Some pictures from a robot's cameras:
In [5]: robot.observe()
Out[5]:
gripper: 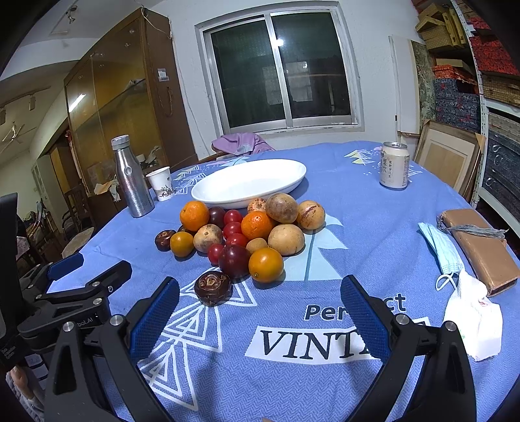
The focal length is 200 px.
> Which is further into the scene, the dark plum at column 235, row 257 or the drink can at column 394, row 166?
drink can
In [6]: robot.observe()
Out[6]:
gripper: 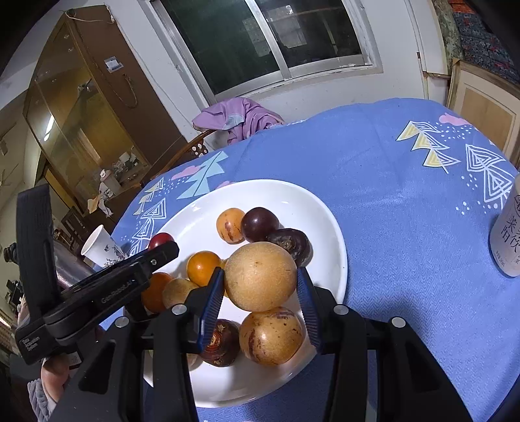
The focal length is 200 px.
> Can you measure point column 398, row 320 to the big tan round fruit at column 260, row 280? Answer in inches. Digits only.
2.8
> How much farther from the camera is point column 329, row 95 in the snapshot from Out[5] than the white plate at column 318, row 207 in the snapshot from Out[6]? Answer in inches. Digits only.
43.7
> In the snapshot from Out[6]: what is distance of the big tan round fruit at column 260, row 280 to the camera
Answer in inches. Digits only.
4.1
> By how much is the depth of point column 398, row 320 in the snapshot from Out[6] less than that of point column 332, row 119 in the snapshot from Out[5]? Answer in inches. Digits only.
51.8
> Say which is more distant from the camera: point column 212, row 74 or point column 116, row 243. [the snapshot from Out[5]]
point column 212, row 74
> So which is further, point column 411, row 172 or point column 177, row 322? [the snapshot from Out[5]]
point column 411, row 172
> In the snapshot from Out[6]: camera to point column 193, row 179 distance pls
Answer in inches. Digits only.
15.8
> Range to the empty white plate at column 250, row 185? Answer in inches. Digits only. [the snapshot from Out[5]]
18.1
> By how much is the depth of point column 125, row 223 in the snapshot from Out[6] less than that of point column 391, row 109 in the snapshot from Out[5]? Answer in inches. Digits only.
26.5
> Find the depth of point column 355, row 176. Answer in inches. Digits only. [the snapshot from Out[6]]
9.1
